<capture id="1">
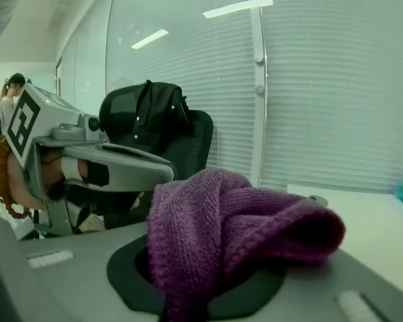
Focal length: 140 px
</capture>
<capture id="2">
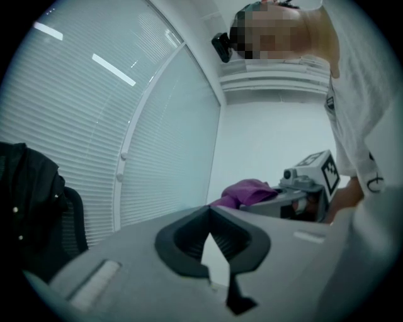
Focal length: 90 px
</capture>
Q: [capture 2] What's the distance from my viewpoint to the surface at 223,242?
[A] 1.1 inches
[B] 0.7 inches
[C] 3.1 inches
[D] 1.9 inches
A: [C] 3.1 inches
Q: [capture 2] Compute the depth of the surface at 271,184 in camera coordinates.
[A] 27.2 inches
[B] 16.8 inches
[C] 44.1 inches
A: [C] 44.1 inches
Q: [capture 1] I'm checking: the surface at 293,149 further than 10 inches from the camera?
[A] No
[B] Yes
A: [B] Yes
